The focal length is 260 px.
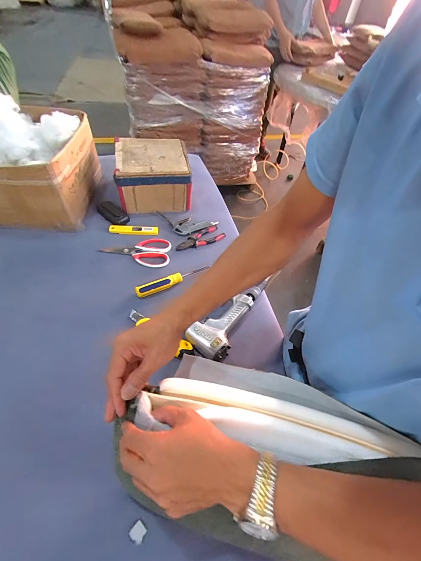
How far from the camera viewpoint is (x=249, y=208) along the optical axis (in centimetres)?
215.1

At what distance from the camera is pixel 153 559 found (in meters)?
0.345

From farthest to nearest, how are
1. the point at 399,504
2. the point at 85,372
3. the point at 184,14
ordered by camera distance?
1. the point at 184,14
2. the point at 85,372
3. the point at 399,504

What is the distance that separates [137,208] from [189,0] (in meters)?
1.519

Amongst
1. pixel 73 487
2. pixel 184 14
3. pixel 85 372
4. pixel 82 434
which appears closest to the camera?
pixel 73 487

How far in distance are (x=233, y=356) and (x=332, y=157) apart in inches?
16.09

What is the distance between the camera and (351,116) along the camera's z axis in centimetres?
24.0

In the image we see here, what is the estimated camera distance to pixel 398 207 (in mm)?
210

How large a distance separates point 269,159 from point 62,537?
8.745ft

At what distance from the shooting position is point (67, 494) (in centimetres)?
39.1

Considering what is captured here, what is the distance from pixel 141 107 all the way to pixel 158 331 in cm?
167.3

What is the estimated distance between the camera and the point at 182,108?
61.38 inches

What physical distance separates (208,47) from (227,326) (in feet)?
4.842

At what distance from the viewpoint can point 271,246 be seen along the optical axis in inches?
14.77

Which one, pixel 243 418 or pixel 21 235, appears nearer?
pixel 243 418

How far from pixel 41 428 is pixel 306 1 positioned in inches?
101.21

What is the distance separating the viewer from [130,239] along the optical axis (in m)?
0.734

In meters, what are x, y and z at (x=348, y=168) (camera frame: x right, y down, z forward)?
(0.137, -0.112, 0.256)

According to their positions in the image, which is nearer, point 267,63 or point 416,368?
point 416,368

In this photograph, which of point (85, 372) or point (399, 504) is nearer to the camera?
point (399, 504)

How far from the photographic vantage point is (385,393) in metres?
0.253

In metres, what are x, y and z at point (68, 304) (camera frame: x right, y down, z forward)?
(-0.332, 0.055, 0.600)

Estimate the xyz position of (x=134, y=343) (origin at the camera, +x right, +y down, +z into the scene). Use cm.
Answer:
(-9.7, 8.1, 32.8)
